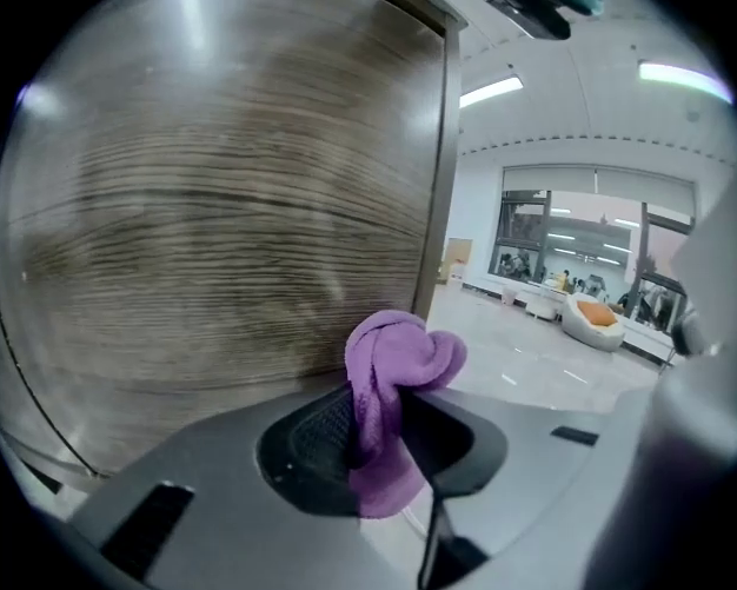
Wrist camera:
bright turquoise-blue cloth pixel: Not in the image.
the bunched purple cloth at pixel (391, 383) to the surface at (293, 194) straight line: 10 cm.
